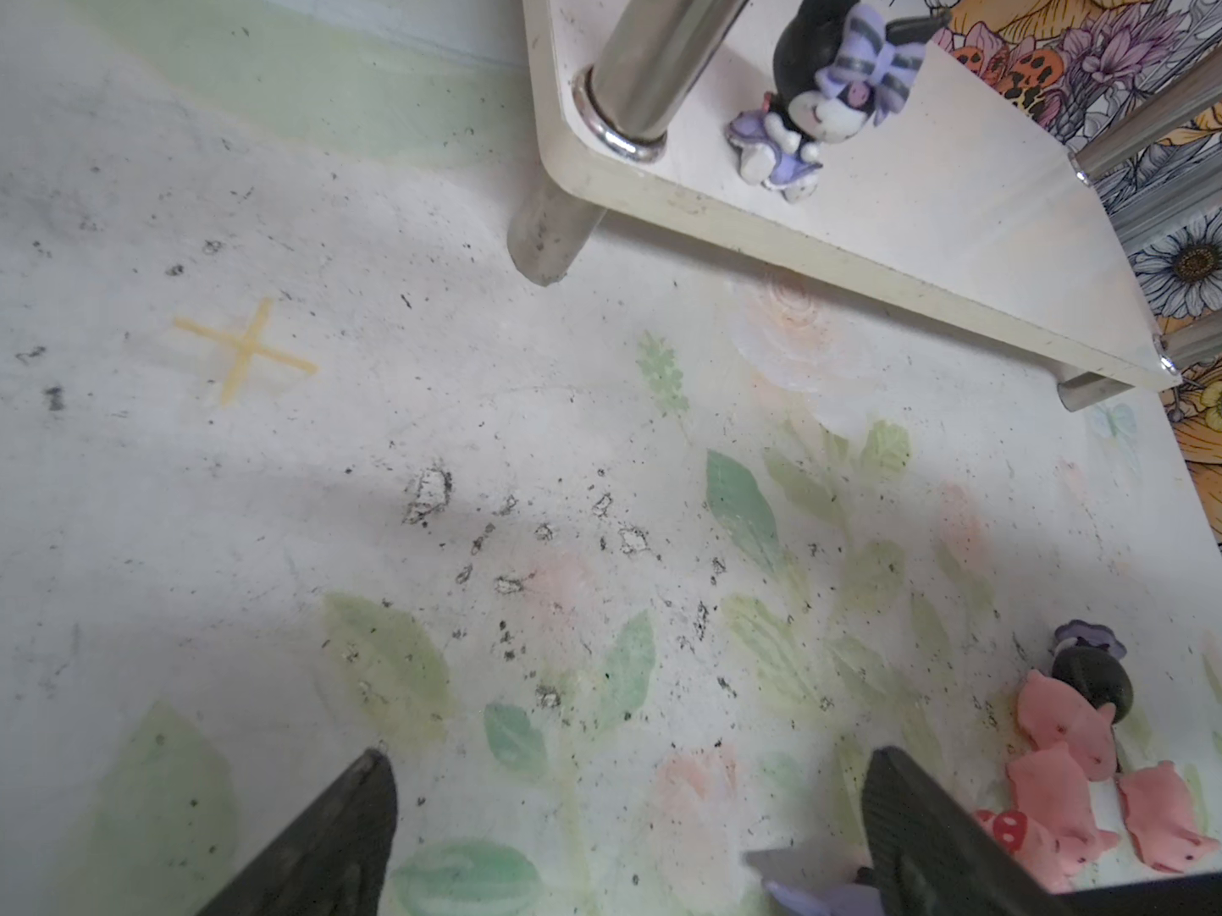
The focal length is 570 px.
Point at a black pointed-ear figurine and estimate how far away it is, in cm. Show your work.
Position in the image: (850, 59)
Endpoints: (774, 52), (885, 118)
Span in the image = √((885 − 774)² + (118 − 52)²) = 129 px
Physical span ≈ 3.8 cm
Depth = focal length × physical span ÷ span in the image = 570 × 3.8 ÷ 129 = 16.8 cm
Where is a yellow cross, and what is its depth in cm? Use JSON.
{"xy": [246, 341], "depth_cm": 15.4}
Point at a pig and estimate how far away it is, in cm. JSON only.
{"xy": [1058, 719], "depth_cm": 26.6}
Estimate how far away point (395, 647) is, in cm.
15.0
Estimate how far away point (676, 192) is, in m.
0.171
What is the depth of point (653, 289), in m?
0.246
